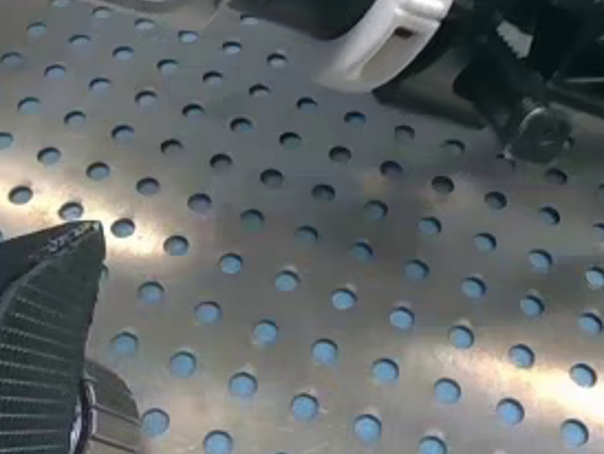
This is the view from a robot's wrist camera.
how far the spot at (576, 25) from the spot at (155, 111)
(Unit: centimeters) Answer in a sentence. The estimated distance from the spot at (155, 111) to the spot at (576, 25) is 13.5 centimeters.
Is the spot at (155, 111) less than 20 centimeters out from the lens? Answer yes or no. No.
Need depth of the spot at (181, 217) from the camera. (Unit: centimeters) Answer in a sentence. The z-distance from the camera to the spot at (181, 217) is 24.6 centimeters.
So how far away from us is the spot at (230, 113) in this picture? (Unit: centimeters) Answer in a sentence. Relative to the camera, the spot at (230, 113) sits at a depth of 27.0 centimeters.
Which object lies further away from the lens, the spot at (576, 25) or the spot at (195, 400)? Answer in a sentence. Of the spot at (576, 25) and the spot at (195, 400), the camera is farther from the spot at (195, 400).
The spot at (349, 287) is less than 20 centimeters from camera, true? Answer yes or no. No.
